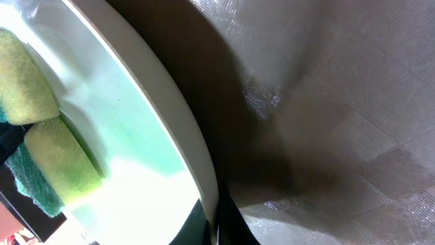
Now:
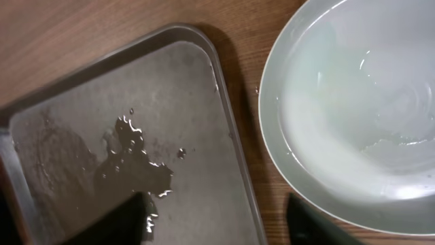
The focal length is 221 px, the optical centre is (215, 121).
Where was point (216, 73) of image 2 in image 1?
out of view
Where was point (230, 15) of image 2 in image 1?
out of view
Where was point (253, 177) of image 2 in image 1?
out of view
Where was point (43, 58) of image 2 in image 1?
out of view
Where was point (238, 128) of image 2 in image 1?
out of view
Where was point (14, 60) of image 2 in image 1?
out of view
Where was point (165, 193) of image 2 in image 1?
out of view
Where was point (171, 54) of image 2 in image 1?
out of view
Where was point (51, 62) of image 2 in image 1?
out of view
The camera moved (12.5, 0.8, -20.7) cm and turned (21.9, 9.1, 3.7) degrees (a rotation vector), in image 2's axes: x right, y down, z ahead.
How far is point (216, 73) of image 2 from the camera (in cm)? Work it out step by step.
Match in image 1: out of view, so can't triangulate
Depth by eye ~ 21.0 cm
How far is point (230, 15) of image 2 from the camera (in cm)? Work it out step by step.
Match in image 1: out of view, so can't triangulate
Depth by eye ~ 20.3 cm
